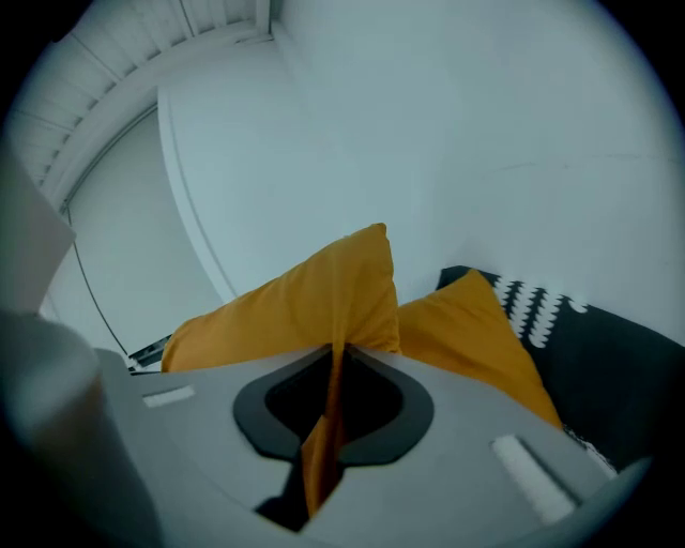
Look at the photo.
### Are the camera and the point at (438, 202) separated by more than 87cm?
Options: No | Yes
No

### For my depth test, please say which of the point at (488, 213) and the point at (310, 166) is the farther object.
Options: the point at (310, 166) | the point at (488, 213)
the point at (310, 166)

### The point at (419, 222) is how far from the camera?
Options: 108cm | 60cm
60cm

